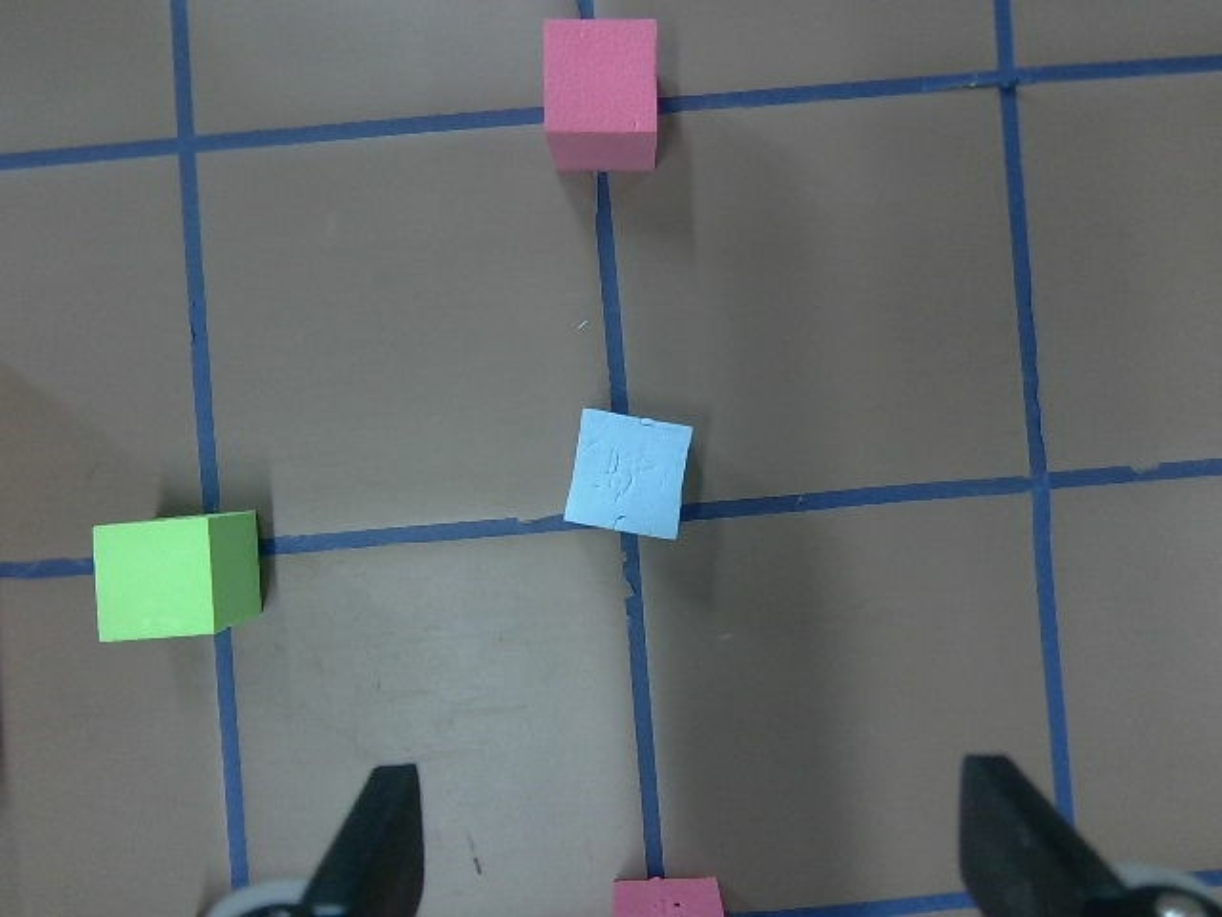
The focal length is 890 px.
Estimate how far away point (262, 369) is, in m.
0.514
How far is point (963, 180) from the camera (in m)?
0.516
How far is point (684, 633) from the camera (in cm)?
51.1
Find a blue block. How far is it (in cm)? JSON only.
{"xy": [631, 463], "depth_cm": 45.4}
